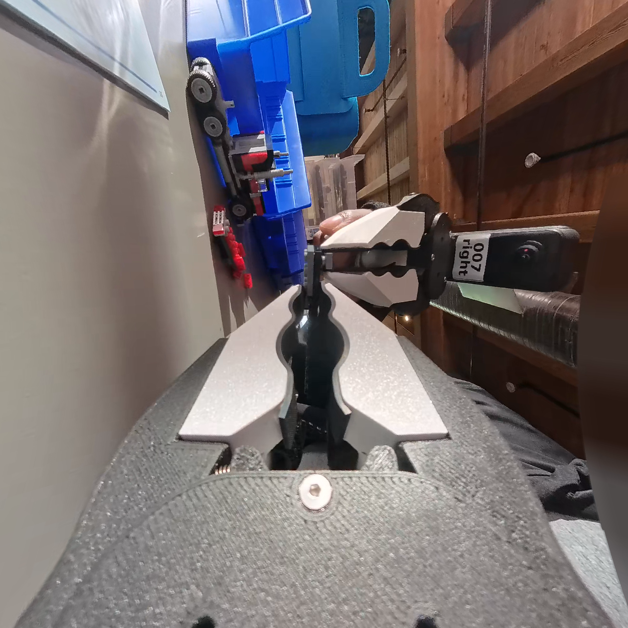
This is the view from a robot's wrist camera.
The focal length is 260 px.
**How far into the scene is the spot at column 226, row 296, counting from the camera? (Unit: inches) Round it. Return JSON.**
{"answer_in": 9}

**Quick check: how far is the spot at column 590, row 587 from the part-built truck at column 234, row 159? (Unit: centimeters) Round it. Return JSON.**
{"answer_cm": 40}

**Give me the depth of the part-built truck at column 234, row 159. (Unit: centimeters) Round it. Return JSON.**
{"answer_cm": 24}

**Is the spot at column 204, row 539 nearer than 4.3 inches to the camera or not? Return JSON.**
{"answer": true}

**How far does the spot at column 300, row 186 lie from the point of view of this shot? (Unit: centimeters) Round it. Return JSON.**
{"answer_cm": 41}

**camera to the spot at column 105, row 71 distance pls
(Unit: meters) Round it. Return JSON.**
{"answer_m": 0.10}

